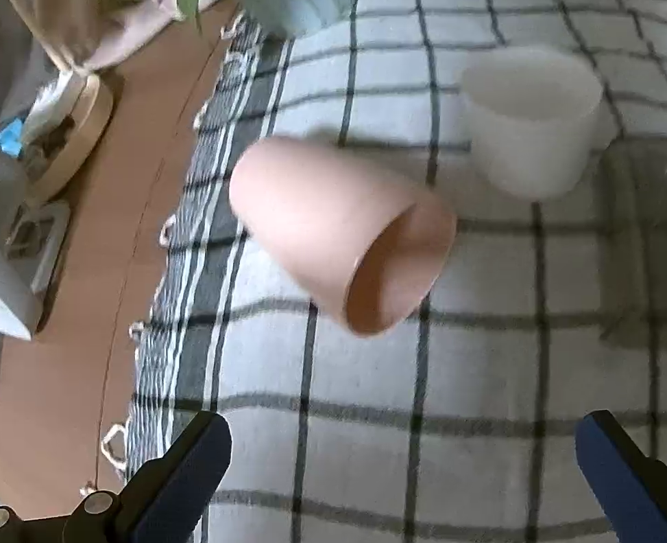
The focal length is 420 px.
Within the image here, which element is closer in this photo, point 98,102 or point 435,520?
point 435,520

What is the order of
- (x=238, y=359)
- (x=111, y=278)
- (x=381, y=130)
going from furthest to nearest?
(x=111, y=278), (x=381, y=130), (x=238, y=359)

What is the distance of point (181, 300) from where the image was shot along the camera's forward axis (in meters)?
0.269

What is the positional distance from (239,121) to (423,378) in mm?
240

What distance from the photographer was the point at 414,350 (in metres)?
0.206

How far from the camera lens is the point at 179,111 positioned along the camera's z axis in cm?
36.9

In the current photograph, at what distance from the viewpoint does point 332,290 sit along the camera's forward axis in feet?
0.550

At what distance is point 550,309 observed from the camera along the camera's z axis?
0.619 feet

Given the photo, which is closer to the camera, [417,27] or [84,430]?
[84,430]

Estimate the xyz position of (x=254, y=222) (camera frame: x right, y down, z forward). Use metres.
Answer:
(-0.040, -0.025, 0.208)

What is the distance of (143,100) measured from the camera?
1.347 ft

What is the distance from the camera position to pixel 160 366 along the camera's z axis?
0.258m

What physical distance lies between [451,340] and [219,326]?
138 mm

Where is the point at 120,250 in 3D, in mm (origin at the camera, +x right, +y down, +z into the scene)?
(-181, -20, 324)

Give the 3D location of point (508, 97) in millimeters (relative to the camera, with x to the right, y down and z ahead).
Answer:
(79, -83, 173)

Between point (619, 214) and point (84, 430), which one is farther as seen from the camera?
point (84, 430)

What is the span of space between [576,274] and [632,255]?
36mm

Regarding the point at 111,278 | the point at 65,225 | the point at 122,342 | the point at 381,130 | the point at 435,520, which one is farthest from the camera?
the point at 65,225

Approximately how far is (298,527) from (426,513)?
68mm

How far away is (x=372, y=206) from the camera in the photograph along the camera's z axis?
16.3cm

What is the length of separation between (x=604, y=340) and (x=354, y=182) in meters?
0.142

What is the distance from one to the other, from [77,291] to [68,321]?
0.092 ft

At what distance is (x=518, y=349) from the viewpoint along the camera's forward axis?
188 millimetres
